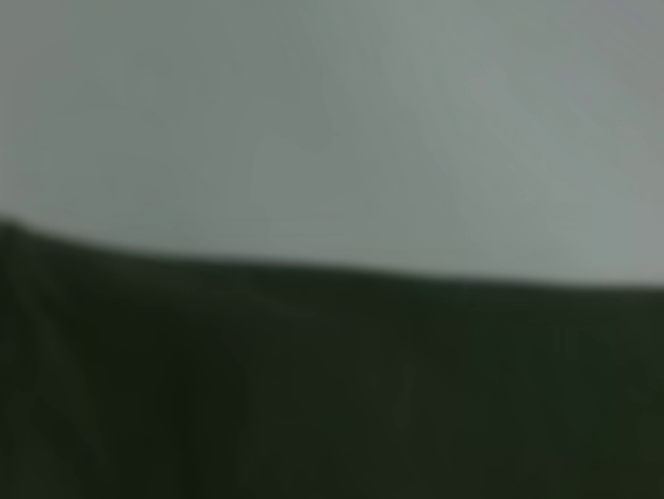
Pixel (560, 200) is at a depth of 62 cm.
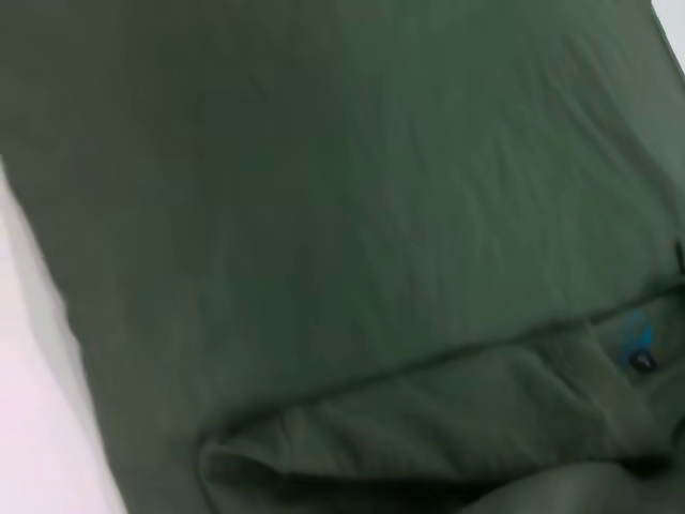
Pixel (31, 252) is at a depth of 23 cm.
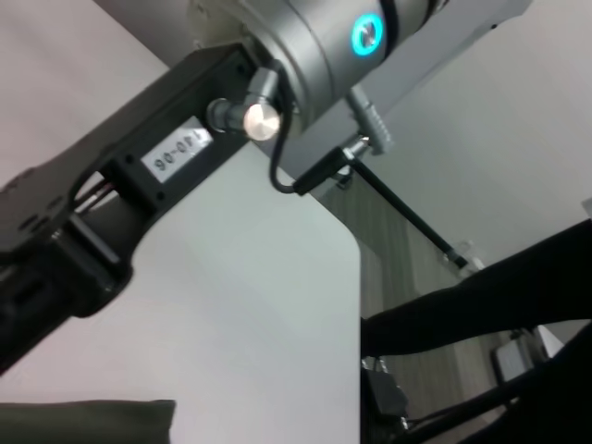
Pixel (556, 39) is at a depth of 213 cm.
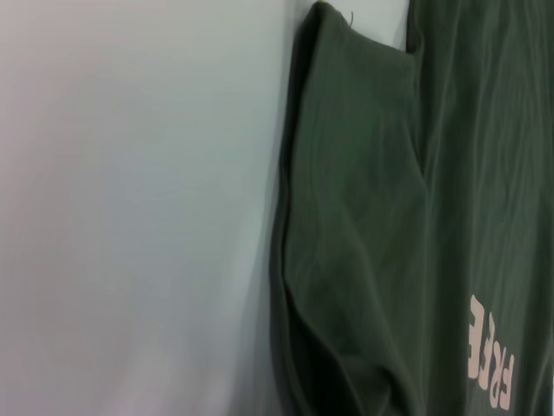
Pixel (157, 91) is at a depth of 14 cm.
